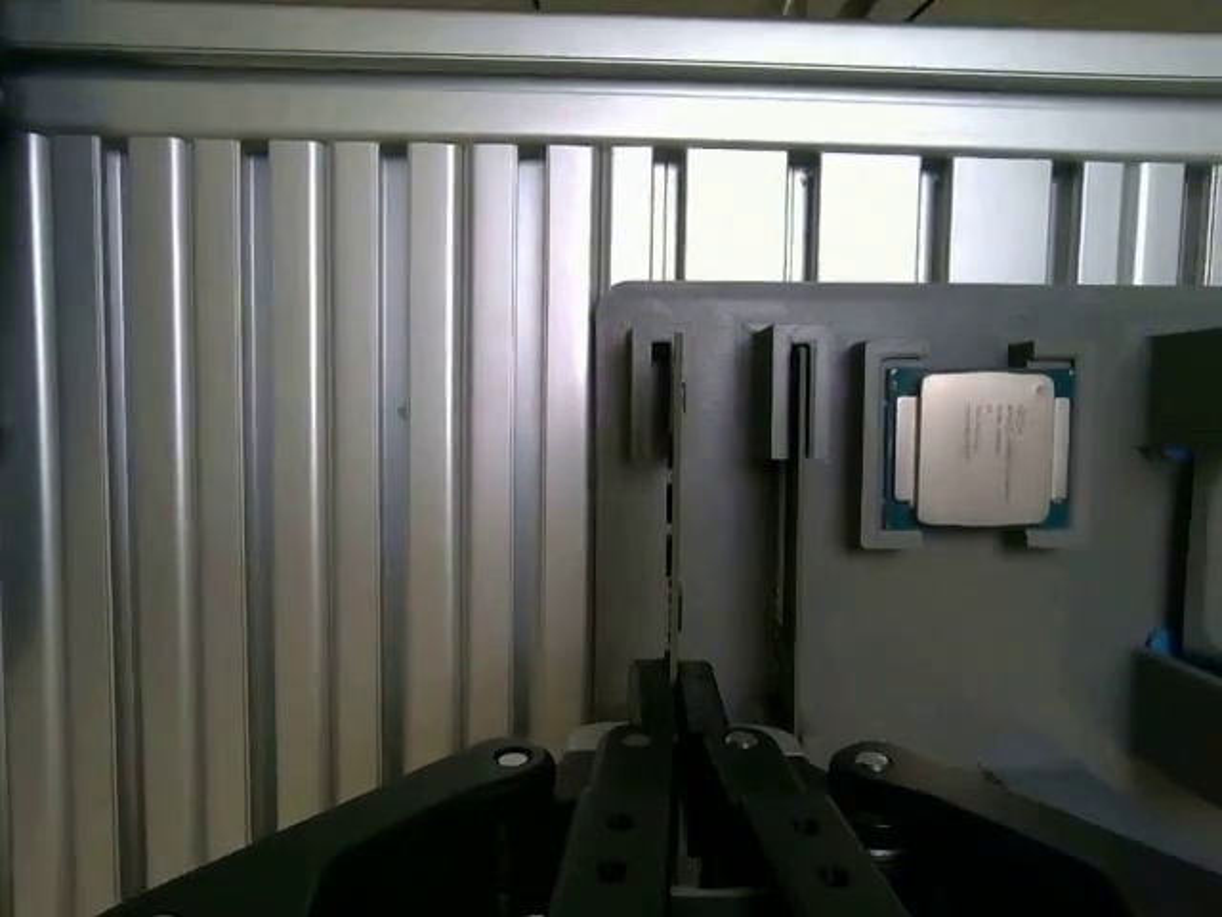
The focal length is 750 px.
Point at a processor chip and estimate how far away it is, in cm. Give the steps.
Pixel: (986, 428)
Endpoints: (984, 373), (984, 526)
Size in the image = 526 - 373 = 153 px
Real size ≈ 4.2 cm
Depth = focal length · real size / size in the image = 750 · 4.2 / 153 = 20.6 cm
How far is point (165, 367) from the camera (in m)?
0.219
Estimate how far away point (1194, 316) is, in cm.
21.8
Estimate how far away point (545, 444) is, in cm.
22.3
